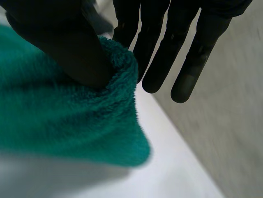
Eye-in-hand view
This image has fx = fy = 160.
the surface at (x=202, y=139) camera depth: 0.612 m
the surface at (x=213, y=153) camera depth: 0.591 m
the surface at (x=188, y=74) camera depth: 0.122 m
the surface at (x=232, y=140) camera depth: 0.563 m
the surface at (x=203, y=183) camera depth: 0.492 m
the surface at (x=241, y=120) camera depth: 0.551 m
